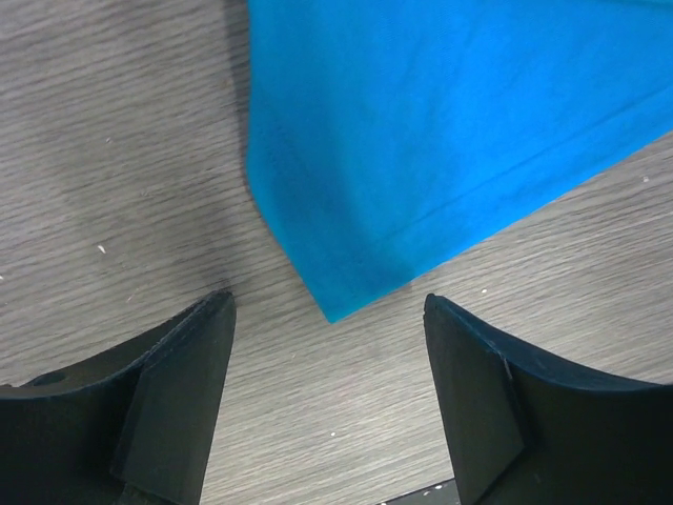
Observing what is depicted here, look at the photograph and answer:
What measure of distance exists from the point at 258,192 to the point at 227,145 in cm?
1.7

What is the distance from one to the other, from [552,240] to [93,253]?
17.1 cm

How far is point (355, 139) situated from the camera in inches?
5.25

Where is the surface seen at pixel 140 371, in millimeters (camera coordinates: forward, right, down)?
(79, -38, 23)

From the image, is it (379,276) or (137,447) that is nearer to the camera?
(137,447)

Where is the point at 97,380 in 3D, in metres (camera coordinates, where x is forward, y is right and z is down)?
(0.072, -0.042, 0.022)

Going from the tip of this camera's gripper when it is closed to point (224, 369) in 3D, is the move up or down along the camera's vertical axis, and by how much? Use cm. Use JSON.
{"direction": "down", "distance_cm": 2.0}

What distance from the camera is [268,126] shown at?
12.6cm

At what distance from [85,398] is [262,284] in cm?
9.2

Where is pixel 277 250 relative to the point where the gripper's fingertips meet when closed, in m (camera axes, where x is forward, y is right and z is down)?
(-0.002, -0.018, -0.020)

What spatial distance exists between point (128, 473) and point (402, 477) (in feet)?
0.549

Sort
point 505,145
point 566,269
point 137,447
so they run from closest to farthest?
point 137,447, point 505,145, point 566,269

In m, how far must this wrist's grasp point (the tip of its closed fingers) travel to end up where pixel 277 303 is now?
0.021

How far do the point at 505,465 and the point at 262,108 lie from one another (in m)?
0.111

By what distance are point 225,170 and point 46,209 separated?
0.058 meters

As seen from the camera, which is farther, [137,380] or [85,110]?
[85,110]

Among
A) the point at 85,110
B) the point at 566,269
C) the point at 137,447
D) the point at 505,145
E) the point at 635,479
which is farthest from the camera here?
the point at 566,269

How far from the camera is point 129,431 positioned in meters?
0.073

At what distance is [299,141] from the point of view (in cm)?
13.0

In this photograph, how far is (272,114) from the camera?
12.5 centimetres

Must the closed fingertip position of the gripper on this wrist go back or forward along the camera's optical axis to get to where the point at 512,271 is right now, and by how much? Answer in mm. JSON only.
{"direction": "forward", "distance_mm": 19}

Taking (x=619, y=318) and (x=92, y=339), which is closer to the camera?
(x=92, y=339)

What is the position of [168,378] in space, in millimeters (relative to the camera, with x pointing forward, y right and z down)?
(90, -37, 27)

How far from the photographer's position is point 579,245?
168mm

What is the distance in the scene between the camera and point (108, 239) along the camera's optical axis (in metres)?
0.136

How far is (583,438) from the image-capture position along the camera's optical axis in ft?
0.186

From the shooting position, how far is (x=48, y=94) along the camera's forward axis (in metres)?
0.117
